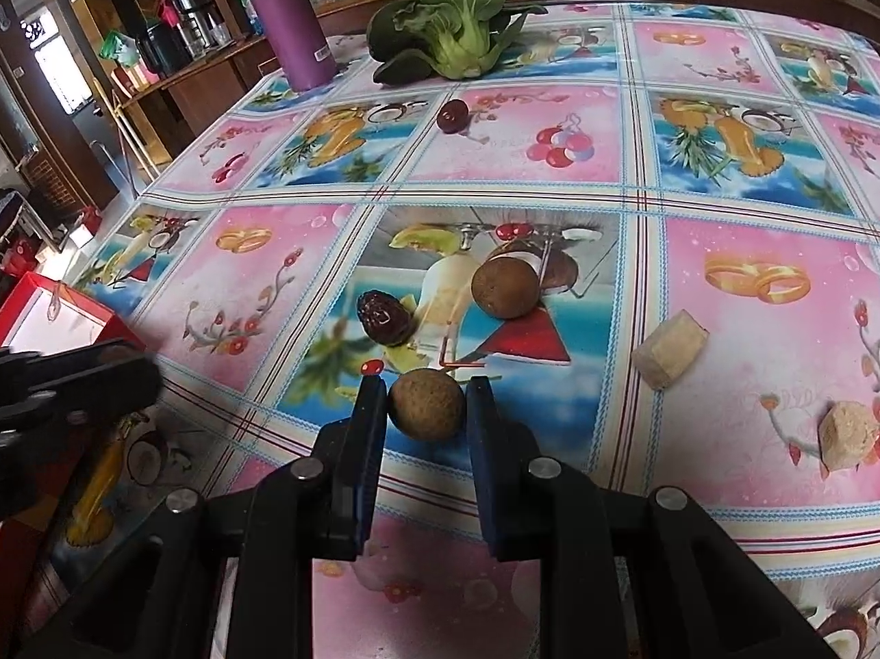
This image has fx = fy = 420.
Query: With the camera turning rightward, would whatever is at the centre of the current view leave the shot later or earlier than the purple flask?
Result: later
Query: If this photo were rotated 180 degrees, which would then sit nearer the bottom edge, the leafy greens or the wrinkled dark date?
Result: the leafy greens
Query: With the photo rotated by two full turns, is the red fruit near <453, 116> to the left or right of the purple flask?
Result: right
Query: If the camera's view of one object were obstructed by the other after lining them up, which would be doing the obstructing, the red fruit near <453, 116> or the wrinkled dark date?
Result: the wrinkled dark date
